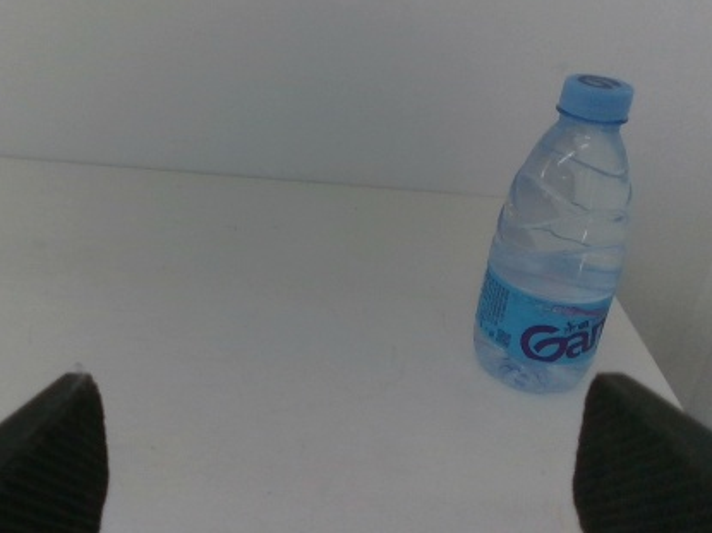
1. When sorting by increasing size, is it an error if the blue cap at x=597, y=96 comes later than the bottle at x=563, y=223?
Yes
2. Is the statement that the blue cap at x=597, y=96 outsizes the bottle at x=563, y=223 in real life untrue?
Yes
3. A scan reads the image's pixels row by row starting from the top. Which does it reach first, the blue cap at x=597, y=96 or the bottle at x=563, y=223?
The blue cap
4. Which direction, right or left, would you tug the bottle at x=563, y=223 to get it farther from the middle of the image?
Right
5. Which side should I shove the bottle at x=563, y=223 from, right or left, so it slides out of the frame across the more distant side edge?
Right
